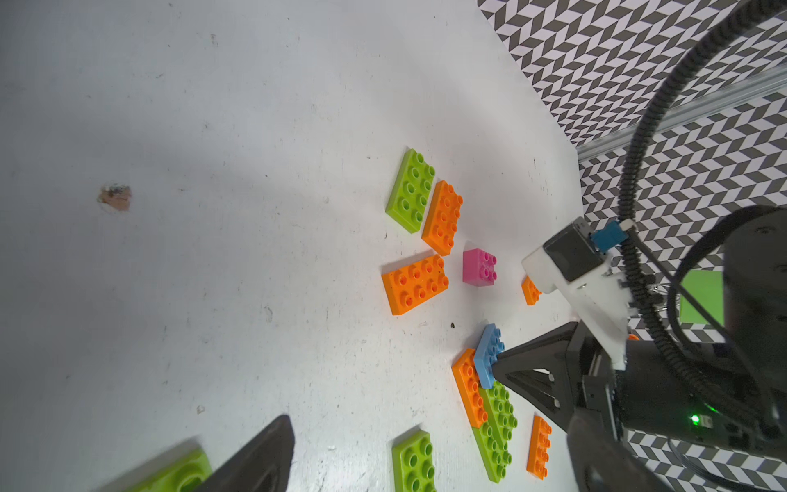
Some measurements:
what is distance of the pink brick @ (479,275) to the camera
28.3 centimeters
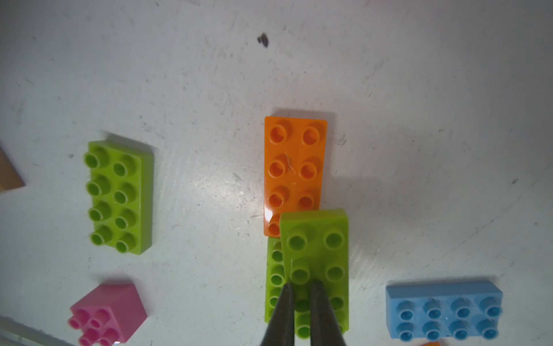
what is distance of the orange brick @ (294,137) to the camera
9.9 centimeters
